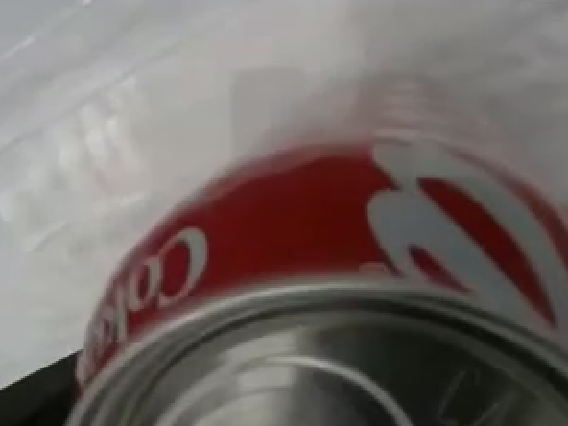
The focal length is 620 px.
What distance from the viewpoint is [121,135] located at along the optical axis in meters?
0.175

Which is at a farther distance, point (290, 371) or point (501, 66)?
point (501, 66)

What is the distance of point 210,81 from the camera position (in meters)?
0.166

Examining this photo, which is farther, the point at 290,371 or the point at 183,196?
the point at 183,196

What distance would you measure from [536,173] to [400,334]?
0.111m

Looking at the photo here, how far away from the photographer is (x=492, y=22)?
0.494 ft

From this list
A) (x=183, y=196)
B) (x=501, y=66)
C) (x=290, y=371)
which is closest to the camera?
(x=290, y=371)

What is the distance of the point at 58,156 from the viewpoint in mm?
180

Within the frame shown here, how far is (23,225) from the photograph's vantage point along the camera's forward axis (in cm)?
18.9

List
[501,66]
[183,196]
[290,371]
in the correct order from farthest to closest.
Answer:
[183,196]
[501,66]
[290,371]

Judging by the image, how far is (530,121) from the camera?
0.156m

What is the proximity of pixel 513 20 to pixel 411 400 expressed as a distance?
0.373 ft

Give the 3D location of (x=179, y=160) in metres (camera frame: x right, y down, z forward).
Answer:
(-0.029, -0.014, 0.174)

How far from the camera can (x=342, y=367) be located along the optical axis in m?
0.065

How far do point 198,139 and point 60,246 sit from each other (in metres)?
0.057

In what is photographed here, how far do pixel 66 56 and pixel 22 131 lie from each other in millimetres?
27

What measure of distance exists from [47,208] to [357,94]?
9.8 centimetres

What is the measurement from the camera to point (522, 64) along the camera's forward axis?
15.2 cm

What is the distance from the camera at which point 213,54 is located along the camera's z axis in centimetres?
16.4

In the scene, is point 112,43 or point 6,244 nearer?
point 112,43

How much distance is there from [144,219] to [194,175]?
0.069 ft

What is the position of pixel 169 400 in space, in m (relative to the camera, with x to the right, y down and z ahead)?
(-0.013, 0.021, 0.069)

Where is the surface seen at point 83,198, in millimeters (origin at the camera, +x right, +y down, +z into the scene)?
(-59, -4, 183)
